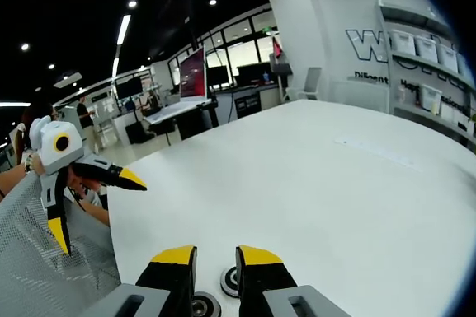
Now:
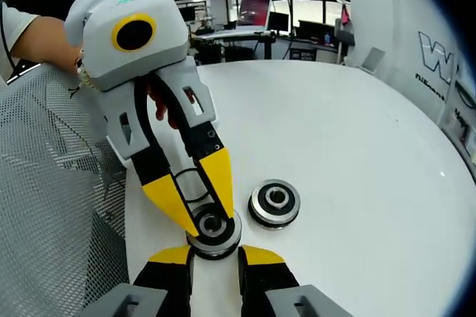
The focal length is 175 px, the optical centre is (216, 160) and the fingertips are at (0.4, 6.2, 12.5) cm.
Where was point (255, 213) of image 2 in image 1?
[226, 291]
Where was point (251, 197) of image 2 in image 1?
[220, 280]
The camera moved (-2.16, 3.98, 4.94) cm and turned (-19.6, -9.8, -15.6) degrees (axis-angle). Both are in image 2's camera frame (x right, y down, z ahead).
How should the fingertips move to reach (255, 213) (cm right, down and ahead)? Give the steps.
Match in image 1: (226, 291)
Lens distortion: too large to triangulate
Depth ≈ 13.2 cm
Right of the camera ≈ 3.1 cm
Down from the camera ≈ 4.2 cm
Offset = (right, down, depth) − fingertips = (3.1, 4.2, 13.2) − (0.4, 6.2, 12.5) = (2.7, -2.0, 0.7) cm
Between the fingers? no
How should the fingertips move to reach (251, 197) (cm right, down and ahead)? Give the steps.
Match in image 1: (220, 280)
Lens distortion: too large to triangulate
Depth ≈ 14.4 cm
Right of the camera = (x − centre x) × depth ÷ focal length = (251 − 216) × 14.4 ÷ 175 = 2.9 cm
Down from the camera = (y − centre y) × depth ÷ focal length = (197 − 160) × 14.4 ÷ 175 = 3.0 cm
Offset = (right, down, depth) − fingertips = (2.9, 3.0, 14.4) − (0.4, 6.2, 12.5) = (2.5, -3.2, 1.9) cm
Between the fingers? no
